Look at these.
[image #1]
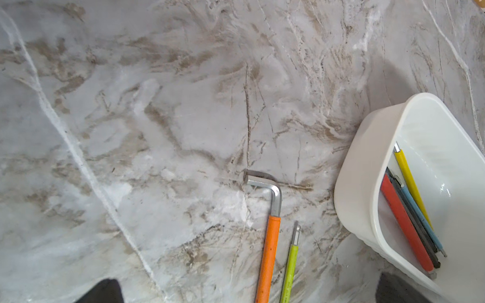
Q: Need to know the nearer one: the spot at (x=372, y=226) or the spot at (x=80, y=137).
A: spot at (x=80, y=137)
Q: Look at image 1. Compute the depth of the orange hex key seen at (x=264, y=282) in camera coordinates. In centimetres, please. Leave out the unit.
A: 25
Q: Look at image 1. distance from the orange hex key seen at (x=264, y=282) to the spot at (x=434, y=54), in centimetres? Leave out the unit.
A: 38
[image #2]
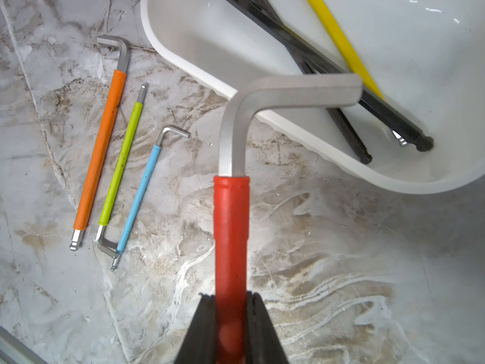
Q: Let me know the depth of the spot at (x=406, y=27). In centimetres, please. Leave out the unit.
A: 19
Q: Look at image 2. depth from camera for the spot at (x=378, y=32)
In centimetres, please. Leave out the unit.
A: 19
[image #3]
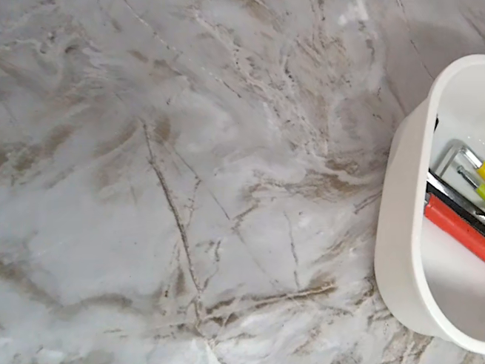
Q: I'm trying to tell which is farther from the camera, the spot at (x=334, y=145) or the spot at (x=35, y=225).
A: spot at (x=334, y=145)
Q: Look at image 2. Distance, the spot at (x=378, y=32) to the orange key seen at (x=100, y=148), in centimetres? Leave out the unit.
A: 27
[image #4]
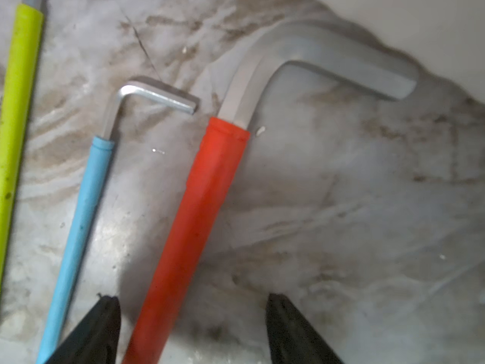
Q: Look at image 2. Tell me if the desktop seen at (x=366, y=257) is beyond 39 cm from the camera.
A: nope
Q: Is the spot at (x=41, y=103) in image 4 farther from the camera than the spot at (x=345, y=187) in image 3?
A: nope
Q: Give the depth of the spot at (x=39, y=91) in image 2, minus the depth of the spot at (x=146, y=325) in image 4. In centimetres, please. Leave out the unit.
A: 16
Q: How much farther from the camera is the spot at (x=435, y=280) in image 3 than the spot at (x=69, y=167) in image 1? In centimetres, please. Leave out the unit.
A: 11
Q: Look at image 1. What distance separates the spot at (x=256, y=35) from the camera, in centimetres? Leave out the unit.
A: 25
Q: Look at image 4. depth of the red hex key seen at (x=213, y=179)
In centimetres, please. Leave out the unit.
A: 8
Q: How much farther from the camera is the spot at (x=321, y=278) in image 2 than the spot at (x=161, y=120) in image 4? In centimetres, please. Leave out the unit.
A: 11
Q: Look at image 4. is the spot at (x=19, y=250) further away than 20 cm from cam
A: nope
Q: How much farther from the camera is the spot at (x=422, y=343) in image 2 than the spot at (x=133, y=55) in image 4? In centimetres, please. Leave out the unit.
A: 10
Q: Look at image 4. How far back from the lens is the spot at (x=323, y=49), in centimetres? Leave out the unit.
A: 9
